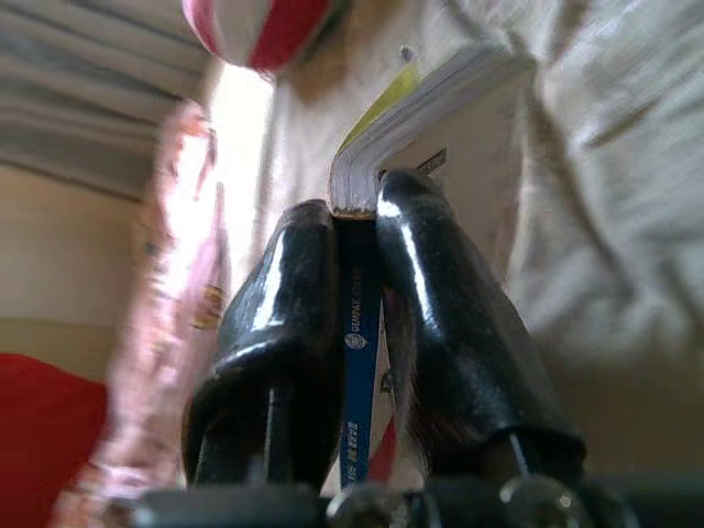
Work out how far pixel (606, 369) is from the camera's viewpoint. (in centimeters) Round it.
About 19 centimeters

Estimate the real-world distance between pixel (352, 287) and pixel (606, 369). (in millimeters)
About 160 millimeters

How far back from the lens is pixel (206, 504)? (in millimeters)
About 51 millimeters

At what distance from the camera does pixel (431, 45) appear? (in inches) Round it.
About 15 inches

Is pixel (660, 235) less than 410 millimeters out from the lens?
Yes

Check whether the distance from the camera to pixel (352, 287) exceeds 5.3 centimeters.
Yes

